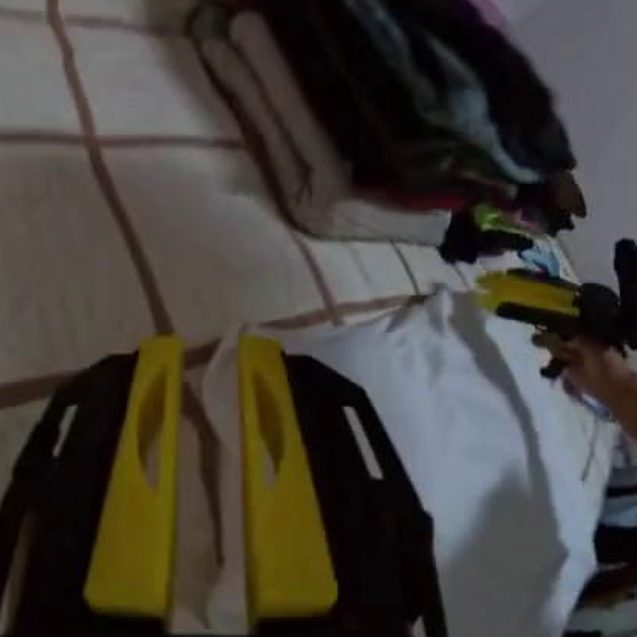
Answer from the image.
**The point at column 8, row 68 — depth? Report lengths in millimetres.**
It's roughly 262 mm from the lens.

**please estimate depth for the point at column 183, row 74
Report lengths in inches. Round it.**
Its depth is about 16 in.

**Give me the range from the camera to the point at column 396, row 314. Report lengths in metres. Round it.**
Approximately 0.46 m.

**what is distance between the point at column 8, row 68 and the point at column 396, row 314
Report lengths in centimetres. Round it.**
Roughly 43 cm.

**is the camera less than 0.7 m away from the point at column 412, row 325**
Yes.

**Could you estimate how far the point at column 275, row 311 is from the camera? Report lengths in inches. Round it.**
I'd estimate 13 in.

